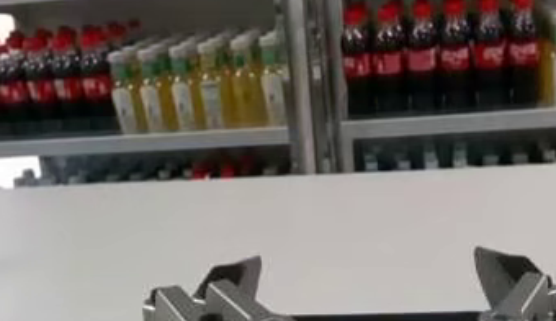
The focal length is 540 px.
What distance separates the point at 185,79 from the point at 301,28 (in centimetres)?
34.3

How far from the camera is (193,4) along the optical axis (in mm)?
1510

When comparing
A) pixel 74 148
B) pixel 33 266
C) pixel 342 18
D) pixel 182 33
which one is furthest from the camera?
pixel 182 33

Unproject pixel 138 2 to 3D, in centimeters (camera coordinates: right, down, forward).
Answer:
(-38.2, -44.0, 154.6)

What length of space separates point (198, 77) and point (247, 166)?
0.836 feet

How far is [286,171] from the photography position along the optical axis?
54.59 inches

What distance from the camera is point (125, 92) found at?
1296 mm

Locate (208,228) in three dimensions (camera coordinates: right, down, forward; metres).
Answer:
(-0.069, 0.069, 0.566)

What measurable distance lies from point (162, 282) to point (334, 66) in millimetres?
790

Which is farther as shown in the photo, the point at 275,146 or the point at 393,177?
the point at 275,146

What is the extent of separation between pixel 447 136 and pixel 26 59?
3.376 ft

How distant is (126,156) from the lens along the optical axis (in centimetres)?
156.8

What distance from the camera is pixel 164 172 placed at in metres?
1.467

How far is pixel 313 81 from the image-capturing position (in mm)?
1075

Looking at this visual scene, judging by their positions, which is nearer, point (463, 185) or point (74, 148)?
point (463, 185)

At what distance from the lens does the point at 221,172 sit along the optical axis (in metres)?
1.343

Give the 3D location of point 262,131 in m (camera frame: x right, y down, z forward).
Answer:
(-0.031, -0.064, 1.208)

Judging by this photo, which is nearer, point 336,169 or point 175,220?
point 175,220

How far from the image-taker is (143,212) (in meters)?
0.636

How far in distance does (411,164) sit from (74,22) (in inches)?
41.48

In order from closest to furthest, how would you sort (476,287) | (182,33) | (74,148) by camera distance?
(476,287)
(74,148)
(182,33)

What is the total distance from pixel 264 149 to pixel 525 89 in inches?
26.66

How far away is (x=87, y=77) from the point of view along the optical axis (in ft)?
4.308
